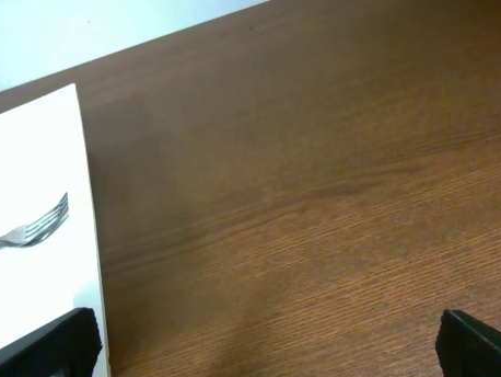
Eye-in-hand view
- Horizontal alignment with the fork @ (27, 235) requires moving which way, left or right?
1. right 2. left
- 2.
- What is the depth gap between the gripper fingertips and the fork @ (27, 235), along the approach direction only?
1. 19.7 cm 2. 40.6 cm 3. 9.5 cm 4. 84.0 cm
- 1.
